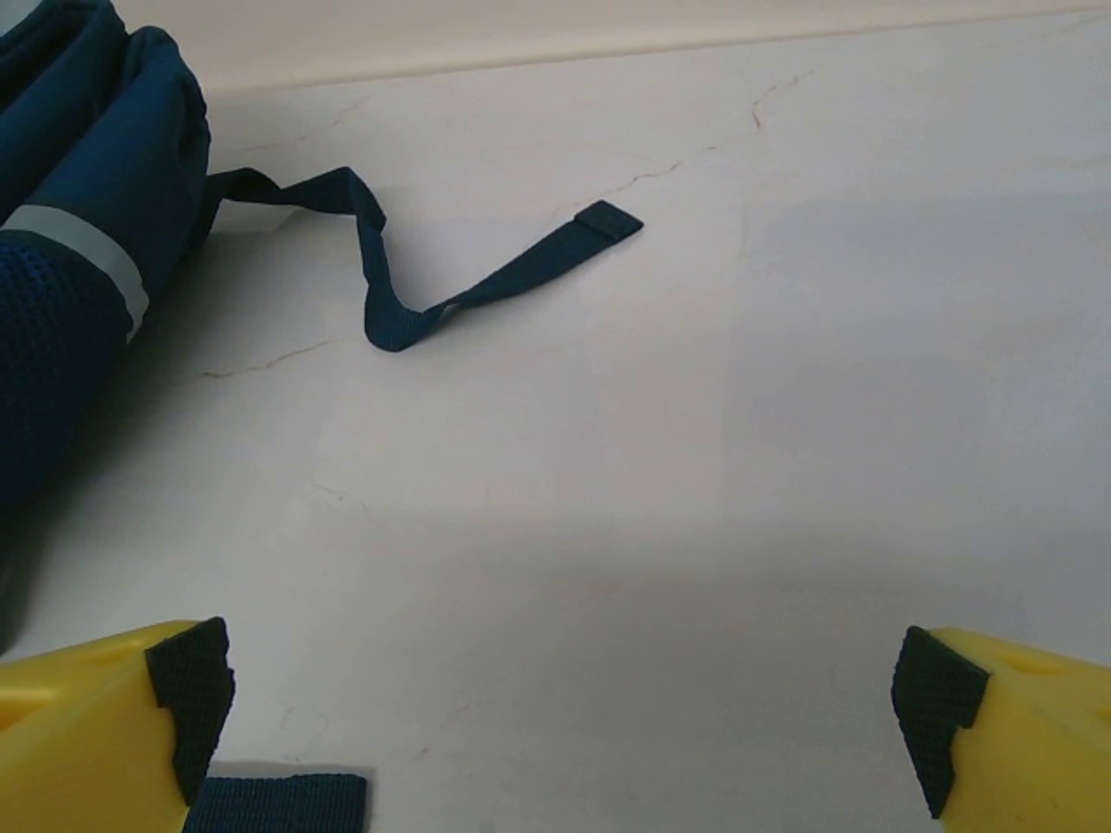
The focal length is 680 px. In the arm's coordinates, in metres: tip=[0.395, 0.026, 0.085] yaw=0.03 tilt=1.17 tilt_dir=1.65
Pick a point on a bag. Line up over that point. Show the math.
Bag: pixel (110, 198)
Spot straight below the gripper: (603, 779)
Gap right in the picture ~ -0.140 m
Gap up in the picture ~ 0.149 m
Picture right, in the arm's axes = (cos(yaw), sin(yaw)) = (cos(0.03), sin(0.03)) = (1.000, 0.030)
Picture up, in the arm's axes = (-sin(yaw), cos(yaw)) = (-0.030, 1.000)
Move = gap right * picture right + gap up * picture up = -0.140 * (1.000, 0.030) + 0.149 * (-0.030, 1.000) = (-0.144, 0.145) m
New position = tip + move = (0.395, 0.026) + (-0.144, 0.145) = (0.251, 0.171) m
Distance to move = sqrt((-0.144)**2 + 0.145**2) = 0.204 m
Lined up before moving (within 0.02 m)? 0.204 >= 0.02, so no
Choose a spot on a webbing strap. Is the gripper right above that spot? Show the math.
Webbing strap: pixel (337, 191)
Spot straight below the gripper: (603, 779)
Gap right in the picture ~ -0.103 m
Gap up in the picture ~ 0.228 m
Picture right, in the arm's axes = (cos(yaw), sin(yaw)) = (cos(0.03), sin(0.03)) = (1.000, 0.030)
Picture up, in the arm's axes = (-sin(yaw), cos(yaw)) = (-0.030, 1.000)
Move = gap right * picture right + gap up * picture up = -0.103 * (1.000, 0.030) + 0.228 * (-0.030, 1.000) = (-0.110, 0.225) m
New position = tip + move = (0.395, 0.026) + (-0.110, 0.225) = (0.285, 0.251) m
Distance to move = sqrt((-0.110)**2 + 0.225**2) = 0.250 m
Lined up (within 0.02 m)? 0.250 >= 0.02, so no
